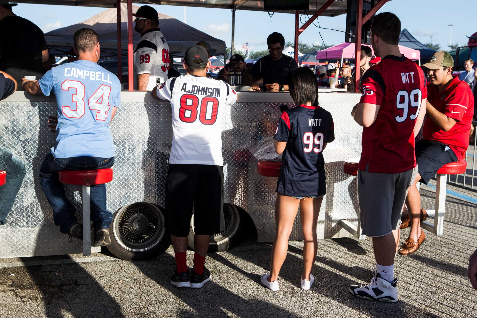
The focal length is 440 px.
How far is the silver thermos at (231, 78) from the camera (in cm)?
573.0
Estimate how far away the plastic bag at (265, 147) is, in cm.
405.5
